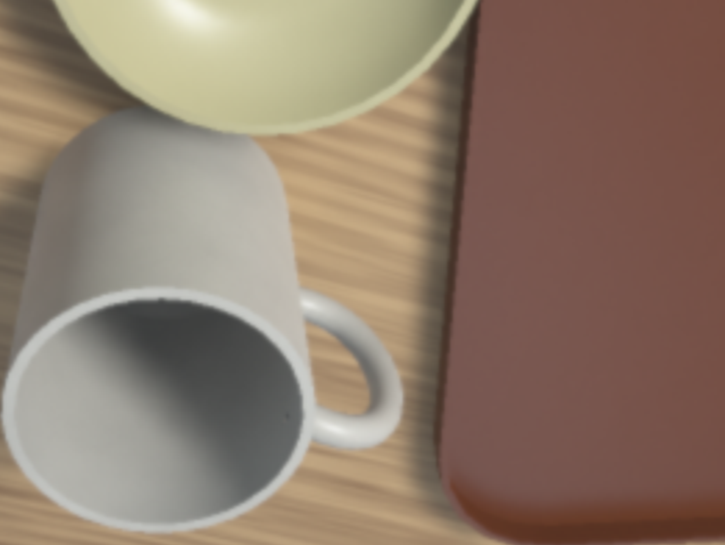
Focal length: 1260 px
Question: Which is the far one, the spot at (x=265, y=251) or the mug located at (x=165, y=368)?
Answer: mug located at (x=165, y=368)

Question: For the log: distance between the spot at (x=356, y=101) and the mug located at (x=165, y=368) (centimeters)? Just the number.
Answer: 10.6

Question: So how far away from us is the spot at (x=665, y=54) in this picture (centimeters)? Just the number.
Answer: 39.3

